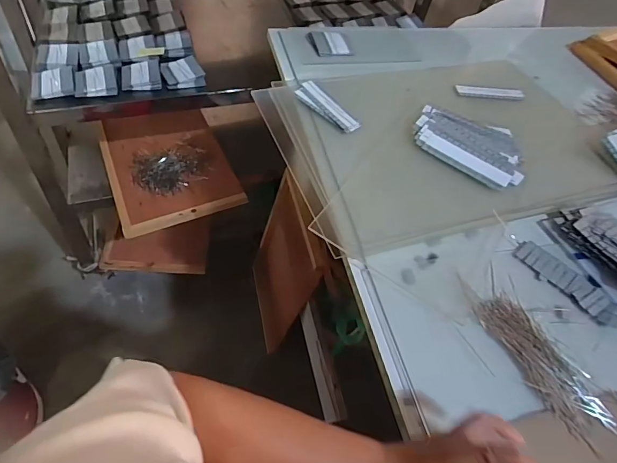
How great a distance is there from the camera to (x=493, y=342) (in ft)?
1.512

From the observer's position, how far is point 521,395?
439mm

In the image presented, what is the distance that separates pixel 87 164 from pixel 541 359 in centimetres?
99.9

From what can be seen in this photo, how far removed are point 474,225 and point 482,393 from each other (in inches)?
7.93

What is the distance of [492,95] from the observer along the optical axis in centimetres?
71.0

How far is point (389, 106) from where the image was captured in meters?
0.651

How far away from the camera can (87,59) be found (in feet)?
2.567

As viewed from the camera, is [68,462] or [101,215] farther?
[101,215]

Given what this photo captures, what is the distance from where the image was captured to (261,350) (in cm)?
124.7

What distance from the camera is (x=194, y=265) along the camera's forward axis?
1119 mm

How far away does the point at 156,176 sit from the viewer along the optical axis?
972mm

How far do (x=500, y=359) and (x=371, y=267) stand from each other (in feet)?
0.522

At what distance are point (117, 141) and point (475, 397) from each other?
3.190 ft

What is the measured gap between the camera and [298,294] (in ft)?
3.418

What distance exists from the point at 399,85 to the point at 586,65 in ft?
1.497

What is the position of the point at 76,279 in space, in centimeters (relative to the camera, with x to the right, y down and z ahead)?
(-70.3, 14.5, 118.3)

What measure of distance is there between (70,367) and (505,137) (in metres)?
1.260

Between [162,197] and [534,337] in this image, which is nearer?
[534,337]

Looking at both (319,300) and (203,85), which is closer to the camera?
(203,85)

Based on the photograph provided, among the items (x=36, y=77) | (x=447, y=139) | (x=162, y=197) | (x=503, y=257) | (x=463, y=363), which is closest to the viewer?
(x=463, y=363)

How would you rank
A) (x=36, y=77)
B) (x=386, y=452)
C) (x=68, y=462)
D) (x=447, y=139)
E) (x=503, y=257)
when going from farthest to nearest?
(x=36, y=77) > (x=447, y=139) > (x=503, y=257) > (x=386, y=452) > (x=68, y=462)

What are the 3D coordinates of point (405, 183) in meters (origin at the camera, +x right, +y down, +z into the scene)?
(0.129, -0.067, 0.559)

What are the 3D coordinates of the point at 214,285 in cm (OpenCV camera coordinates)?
(-29.2, 16.4, 124.5)
